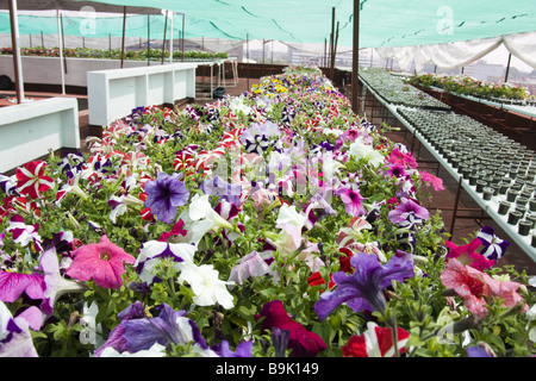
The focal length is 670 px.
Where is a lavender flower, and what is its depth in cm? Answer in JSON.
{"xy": [365, 283], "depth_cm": 55.1}
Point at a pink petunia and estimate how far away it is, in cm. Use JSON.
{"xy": [478, 287], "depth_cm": 57.4}
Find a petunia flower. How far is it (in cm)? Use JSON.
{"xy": [151, 330], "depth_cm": 55.1}
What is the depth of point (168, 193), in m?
0.62
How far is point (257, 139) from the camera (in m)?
0.78
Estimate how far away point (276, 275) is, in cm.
58.5
